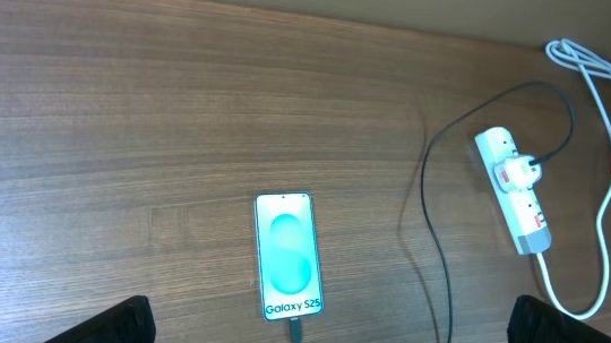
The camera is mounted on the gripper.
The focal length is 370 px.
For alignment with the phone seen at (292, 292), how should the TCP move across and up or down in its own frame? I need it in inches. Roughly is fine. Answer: left: 2, down: 9
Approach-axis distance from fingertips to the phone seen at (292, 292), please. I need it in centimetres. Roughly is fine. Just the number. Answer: 26
